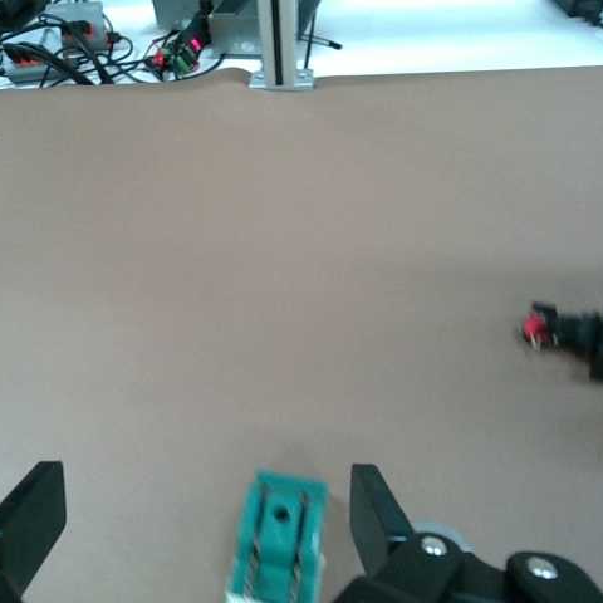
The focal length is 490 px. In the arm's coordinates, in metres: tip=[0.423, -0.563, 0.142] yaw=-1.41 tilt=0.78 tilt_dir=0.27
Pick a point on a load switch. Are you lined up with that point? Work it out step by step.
Load switch: at (278, 534)
Where the gripper would land if it went straight down: (243, 562)
Offset right in the picture ≈ 0.019 m
Offset up in the picture ≈ 0.010 m
Picture right, in the arm's axes = (cos(yaw), sin(yaw)) = (cos(-1.41), sin(-1.41)) = (0.160, -0.987)
Picture up, in the arm's axes = (-sin(yaw), cos(yaw)) = (0.987, 0.160)
Move = offset right × picture right + offset up × picture up = 0.019 × (0.160, -0.987) + 0.010 × (0.987, 0.160) = (0.013, -0.017) m
Goal = tip + move = (0.423, -0.563) + (0.013, -0.017) = (0.436, -0.580) m
Length of the move = √(0.013² + (-0.017)²) = 0.021 m
Lined up (within 0.02 m)? 0.021 ≥ 0.02, so no
